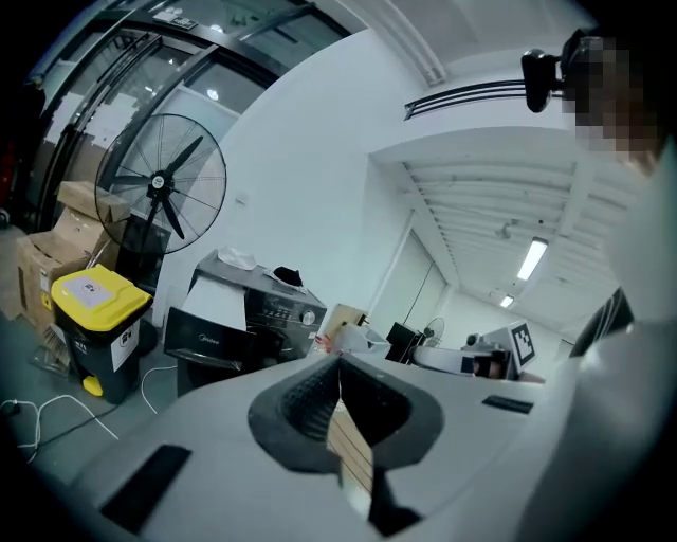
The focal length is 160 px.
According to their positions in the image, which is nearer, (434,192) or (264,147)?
(264,147)

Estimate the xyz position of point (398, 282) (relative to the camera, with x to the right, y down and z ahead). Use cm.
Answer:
(102.8, 16.7, 264.4)

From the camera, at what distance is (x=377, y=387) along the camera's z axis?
0.235ft

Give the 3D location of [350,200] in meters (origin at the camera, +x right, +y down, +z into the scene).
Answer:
(0.128, -0.751, 1.578)

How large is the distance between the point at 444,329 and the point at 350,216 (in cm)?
481.7

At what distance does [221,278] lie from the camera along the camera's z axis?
0.504 meters

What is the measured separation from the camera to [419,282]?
3156 millimetres

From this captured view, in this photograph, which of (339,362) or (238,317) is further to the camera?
(238,317)

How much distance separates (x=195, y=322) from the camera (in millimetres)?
273

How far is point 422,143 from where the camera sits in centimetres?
110.9

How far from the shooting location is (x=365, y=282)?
2030 millimetres

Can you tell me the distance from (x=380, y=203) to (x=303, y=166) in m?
1.019

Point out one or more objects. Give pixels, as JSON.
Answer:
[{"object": "drawer", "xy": [208, 317]}]

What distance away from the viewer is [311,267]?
1538 millimetres

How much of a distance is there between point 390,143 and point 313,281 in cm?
163.9

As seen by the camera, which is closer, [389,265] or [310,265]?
[310,265]

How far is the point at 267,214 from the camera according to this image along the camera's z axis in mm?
1184

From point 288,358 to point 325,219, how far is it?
3.987 ft
